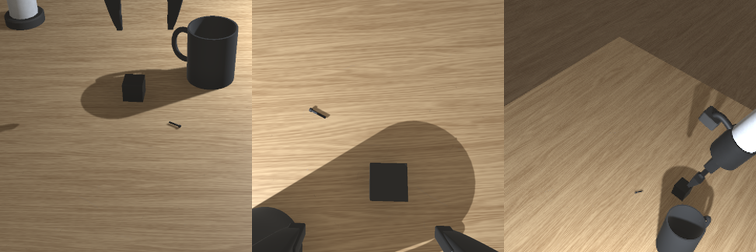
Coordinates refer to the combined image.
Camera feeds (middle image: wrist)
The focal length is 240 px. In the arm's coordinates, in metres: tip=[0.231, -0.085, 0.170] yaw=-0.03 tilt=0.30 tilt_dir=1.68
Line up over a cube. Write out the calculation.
Cube: pixel (388, 182)
Spot straight below the gripper: (367, 206)
Error right in the image ≈ 0.019 m
Error up in the image ≈ 0.027 m
Image right, in the arm's axes = (cos(yaw), sin(yaw)) = (cos(-0.03), sin(-0.03)) = (1.000, -0.030)
Image up, in the arm's axes = (-sin(yaw), cos(yaw)) = (0.030, 1.000)
Move = error right × image right + error up × image up = 0.019 × (1.000, -0.030) + 0.027 × (0.030, 1.000) = (0.020, 0.026) m
Target = tip + move = (0.231, -0.085) + (0.020, 0.026) = (0.251, -0.059) m
Distance to move = √(0.020² + 0.026²) = 0.033 m
Lined up before the move (within 0.02 m)? 0.033 ≥ 0.02, so no
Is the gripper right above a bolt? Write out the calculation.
Bolt: pixel (316, 113)
Spot straight below the gripper: (367, 206)
Error right in the image ≈ -0.059 m
Error up in the image ≈ 0.102 m
Image right, in the arm's axes = (cos(yaw), sin(yaw)) = (cos(-0.03), sin(-0.03)) = (1.000, -0.030)
Image up, in the arm's axes = (-sin(yaw), cos(yaw)) = (0.030, 1.000)
Move = error right × image right + error up × image up = -0.059 × (1.000, -0.030) + 0.102 × (0.030, 1.000) = (-0.056, 0.104) m
Target = tip + move = (0.231, -0.085) + (-0.056, 0.104) = (0.175, 0.019) m
Distance to move = √((-0.056)² + 0.104²) = 0.118 m
Lined up (within 0.02 m)? 0.118 ≥ 0.02, so no
